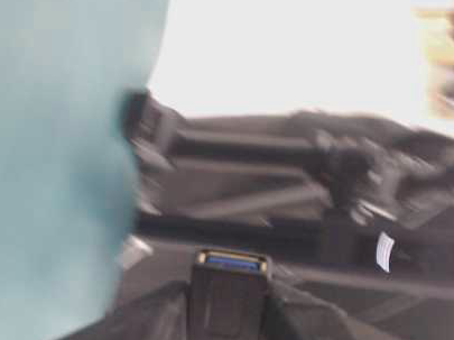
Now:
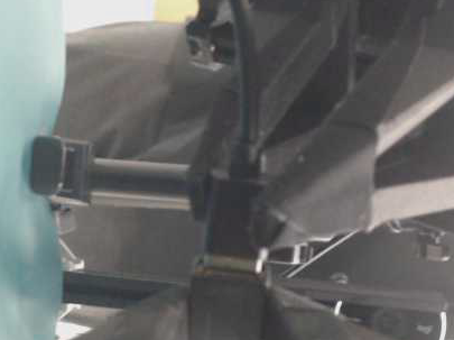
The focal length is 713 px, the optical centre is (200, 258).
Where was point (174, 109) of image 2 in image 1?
hidden
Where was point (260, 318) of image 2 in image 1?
moved
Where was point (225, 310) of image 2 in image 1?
moved
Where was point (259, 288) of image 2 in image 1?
moved
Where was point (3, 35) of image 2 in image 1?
out of view
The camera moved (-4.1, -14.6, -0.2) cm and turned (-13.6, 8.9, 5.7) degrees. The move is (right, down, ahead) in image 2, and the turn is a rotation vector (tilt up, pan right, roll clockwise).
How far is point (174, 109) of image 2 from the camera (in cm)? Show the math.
In image 1: hidden, so can't triangulate
Depth ~ 87.9 cm
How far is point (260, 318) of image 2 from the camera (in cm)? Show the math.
In image 1: it moved, so can't triangulate
Depth ~ 15.5 cm
